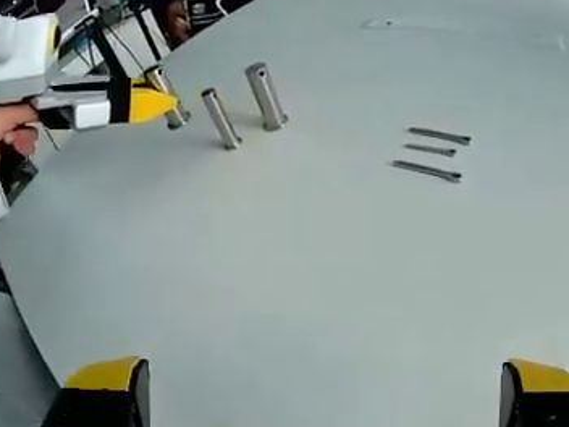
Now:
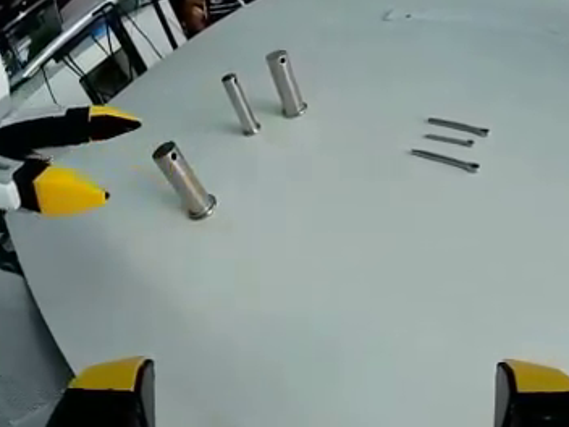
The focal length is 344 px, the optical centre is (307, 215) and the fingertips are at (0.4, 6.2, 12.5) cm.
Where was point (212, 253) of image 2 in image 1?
[198, 266]
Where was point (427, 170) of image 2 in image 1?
[410, 180]
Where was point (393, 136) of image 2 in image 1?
[376, 147]
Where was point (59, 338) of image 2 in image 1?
[47, 357]
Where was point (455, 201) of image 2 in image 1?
[440, 210]
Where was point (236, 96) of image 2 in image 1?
[216, 111]
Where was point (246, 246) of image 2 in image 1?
[231, 259]
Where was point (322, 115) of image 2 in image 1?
[304, 126]
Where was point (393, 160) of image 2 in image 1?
[376, 172]
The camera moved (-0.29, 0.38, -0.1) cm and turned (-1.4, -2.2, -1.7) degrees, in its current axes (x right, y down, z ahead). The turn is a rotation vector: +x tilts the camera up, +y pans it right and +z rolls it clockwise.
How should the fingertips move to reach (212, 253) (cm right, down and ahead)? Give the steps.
Match in image 1: (198, 266)
Lens distortion: small
Corrected for the turn = (198, 266) rotated by (1.4, 2.2, 1.7) degrees = (211, 254)
Shift in x = 211 − 212 = -1 px, too small to triangulate
Estimated depth ≈ 23.9 cm
Right of the camera ≈ -6.8 cm
Down from the camera ≈ 2.7 cm
Offset = (right, down, depth) − fingertips = (-6.8, 2.7, 23.9) − (0.4, 6.2, 12.5) = (-7.2, -3.5, 11.4) cm
Between the fingers? no
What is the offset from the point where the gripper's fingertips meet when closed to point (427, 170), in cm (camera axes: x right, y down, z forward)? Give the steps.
Match in image 1: (410, 180)
Lens distortion: small
Corrected for the turn = (410, 180) rotated by (1.4, 2.2, 1.7) degrees = (426, 174)
Shift in y = 174 − 170 = 4 px, too small to triangulate
Estimated depth ≈ 23.5 cm
Right of the camera ≈ 8.6 cm
Down from the camera ≈ -3.3 cm
Offset = (right, down, depth) − fingertips = (8.6, -3.3, 23.5) − (0.4, 6.2, 12.5) = (8.2, -9.5, 11.0) cm
Between the fingers? no
